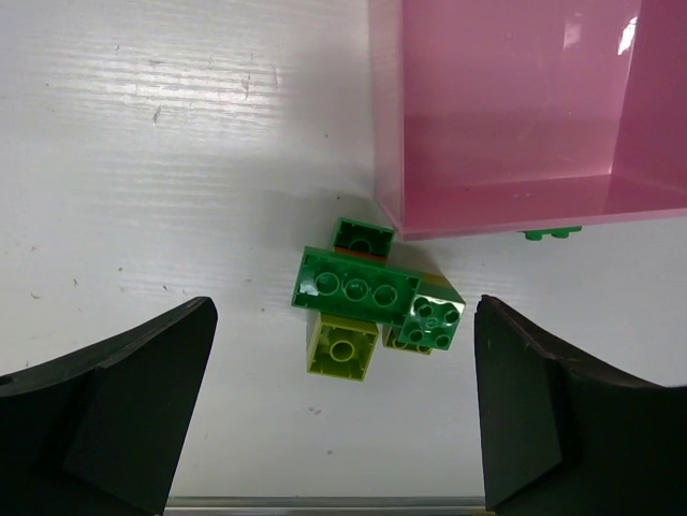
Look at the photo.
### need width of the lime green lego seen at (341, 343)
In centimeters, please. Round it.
It's about 3 cm across.

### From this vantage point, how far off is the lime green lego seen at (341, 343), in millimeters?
Looks like 227 mm.

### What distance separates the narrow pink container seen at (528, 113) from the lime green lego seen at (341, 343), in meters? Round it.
Looks like 0.17 m.

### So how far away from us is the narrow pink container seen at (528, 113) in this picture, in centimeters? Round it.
24 cm or so.

